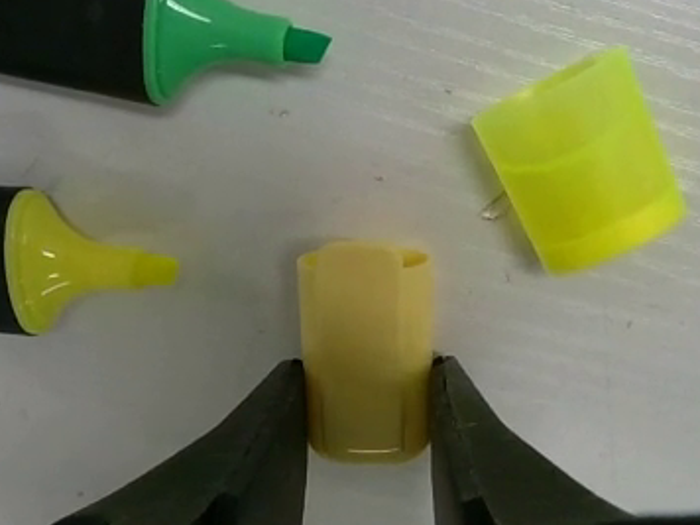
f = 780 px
Need depth of the point at <8, 124> from the camera.
Answer: ~147 millimeters
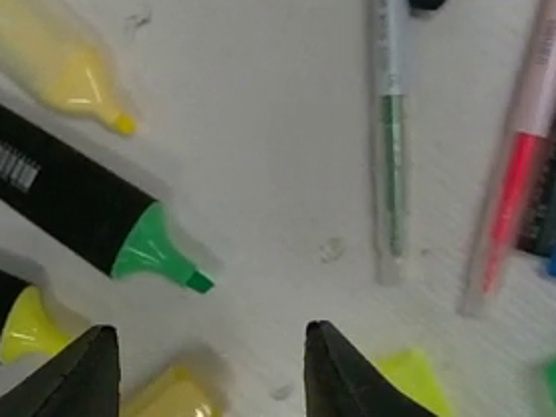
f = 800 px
Need depth of the point at <166, 170> from the camera.
Answer: ~242 millimeters
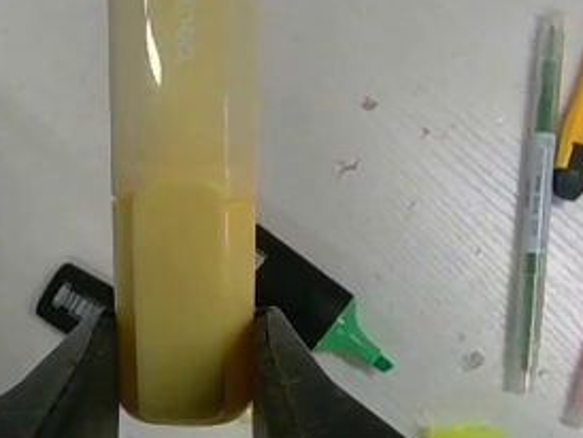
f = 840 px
Need depth of the point at <554, 135> from the camera.
Answer: ~339 millimeters
